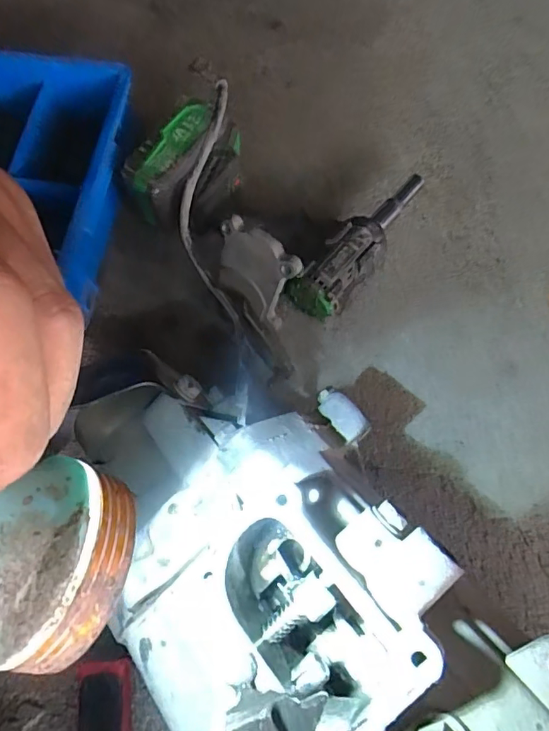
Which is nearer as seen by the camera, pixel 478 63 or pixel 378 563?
pixel 378 563

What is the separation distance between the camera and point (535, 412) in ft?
1.591

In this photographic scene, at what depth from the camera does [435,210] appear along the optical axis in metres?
0.572

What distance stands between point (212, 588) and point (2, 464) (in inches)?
8.62

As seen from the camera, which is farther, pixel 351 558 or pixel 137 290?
pixel 137 290

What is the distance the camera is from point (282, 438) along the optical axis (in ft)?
0.988

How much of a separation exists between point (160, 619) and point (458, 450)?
1.004ft

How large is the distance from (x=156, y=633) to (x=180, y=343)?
0.284 meters

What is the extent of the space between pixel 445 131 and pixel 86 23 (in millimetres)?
632

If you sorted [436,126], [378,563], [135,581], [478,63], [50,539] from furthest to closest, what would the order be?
[478,63], [436,126], [135,581], [378,563], [50,539]

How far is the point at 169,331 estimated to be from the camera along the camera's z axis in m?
0.512

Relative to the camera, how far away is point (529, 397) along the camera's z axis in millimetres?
492

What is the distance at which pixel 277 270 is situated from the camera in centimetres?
42.9

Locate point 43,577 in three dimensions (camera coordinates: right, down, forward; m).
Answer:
(-0.053, 0.048, 0.113)

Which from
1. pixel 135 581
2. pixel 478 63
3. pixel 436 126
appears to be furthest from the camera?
pixel 478 63

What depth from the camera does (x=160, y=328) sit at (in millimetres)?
511

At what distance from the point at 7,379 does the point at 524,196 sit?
2.044 feet

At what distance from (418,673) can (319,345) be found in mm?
332

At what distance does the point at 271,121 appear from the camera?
64.4 centimetres

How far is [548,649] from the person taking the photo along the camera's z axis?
21.1cm

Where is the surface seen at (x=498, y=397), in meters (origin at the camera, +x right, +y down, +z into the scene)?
(0.222, 0.032, 0.492)

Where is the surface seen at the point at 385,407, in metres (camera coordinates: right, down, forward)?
(0.107, 0.040, 0.478)

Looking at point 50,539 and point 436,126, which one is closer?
point 50,539
